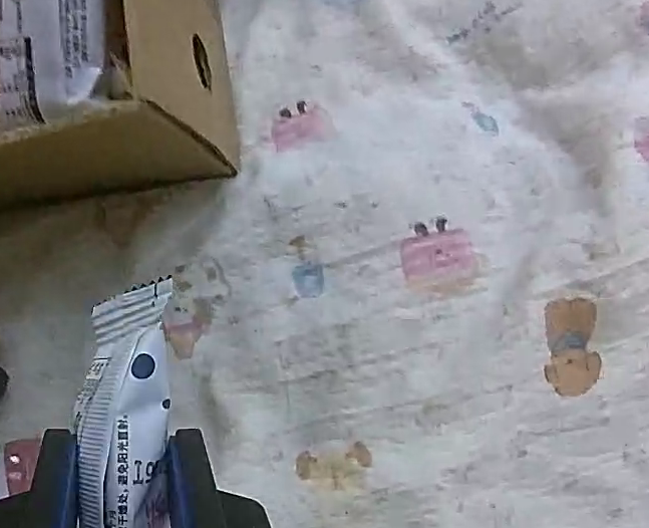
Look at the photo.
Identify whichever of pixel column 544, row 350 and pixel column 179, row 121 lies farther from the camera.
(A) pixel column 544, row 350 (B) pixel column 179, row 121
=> (A)
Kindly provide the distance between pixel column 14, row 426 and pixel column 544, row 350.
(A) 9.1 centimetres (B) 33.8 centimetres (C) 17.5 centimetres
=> (C)
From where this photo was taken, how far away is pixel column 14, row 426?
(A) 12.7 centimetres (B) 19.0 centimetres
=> (B)
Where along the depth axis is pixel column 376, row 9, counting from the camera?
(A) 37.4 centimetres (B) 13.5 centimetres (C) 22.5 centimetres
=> (C)
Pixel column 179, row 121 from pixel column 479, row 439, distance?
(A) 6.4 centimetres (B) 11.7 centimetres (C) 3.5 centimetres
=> (B)
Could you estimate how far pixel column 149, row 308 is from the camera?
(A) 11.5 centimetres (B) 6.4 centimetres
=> (A)
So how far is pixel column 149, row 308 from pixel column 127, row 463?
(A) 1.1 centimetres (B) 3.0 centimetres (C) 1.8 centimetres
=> (B)
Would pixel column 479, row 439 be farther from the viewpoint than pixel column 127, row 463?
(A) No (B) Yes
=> (B)
